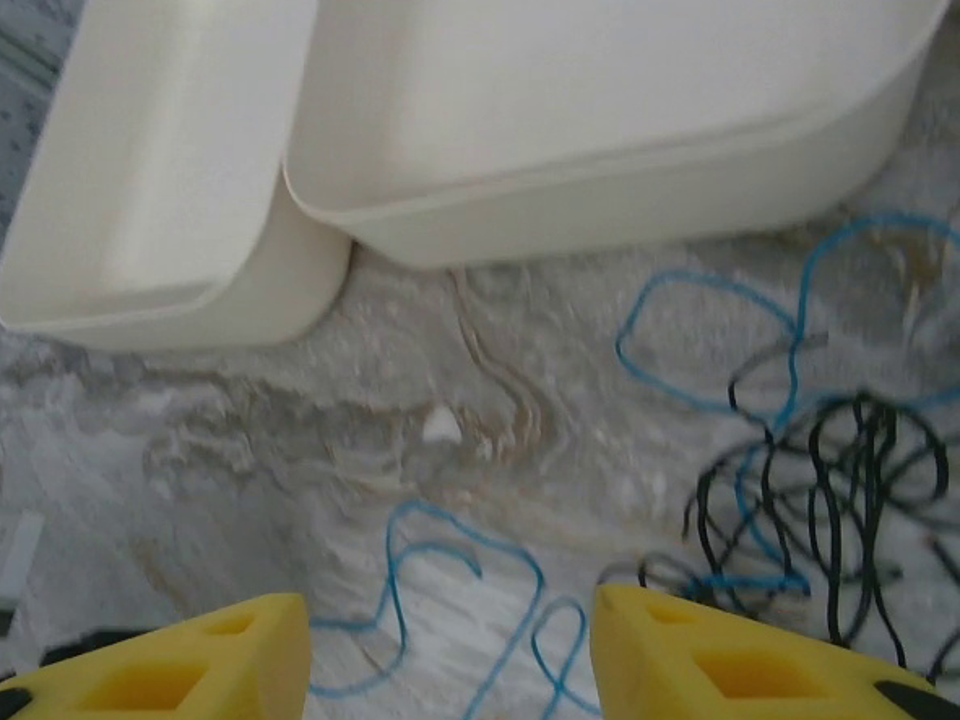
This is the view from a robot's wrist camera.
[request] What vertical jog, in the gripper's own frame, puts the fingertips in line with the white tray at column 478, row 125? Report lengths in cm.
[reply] Shift 5.0 centimetres up.
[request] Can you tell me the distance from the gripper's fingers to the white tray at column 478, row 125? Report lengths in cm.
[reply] The gap is 30.3 centimetres.
